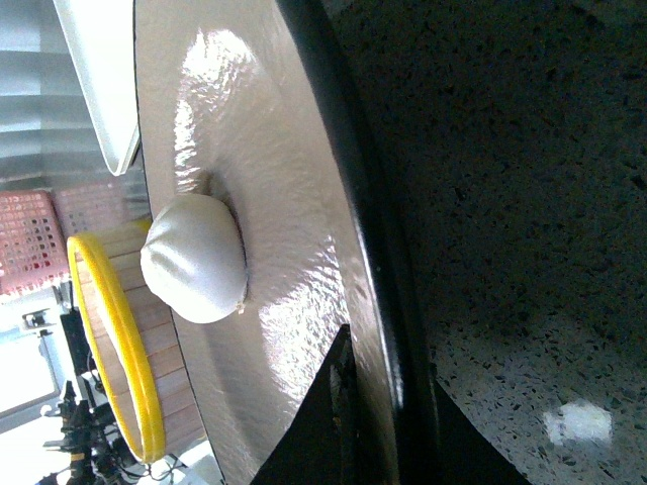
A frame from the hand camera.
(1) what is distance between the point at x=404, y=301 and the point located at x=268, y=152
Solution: 0.082 meters
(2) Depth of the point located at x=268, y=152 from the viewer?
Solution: 0.123 meters
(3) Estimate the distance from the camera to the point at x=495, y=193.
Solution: 0.097 meters
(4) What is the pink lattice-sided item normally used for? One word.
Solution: Storage
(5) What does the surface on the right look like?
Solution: Dark, speckled and stone-like
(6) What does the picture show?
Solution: A tilted close-up shows a shiny pale round object with a white knob and a dark rim, beside a dark speckled surface, with a yellow-rimmed item and a pink basket-like item in the background.
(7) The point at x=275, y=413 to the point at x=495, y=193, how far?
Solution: 0.122 meters
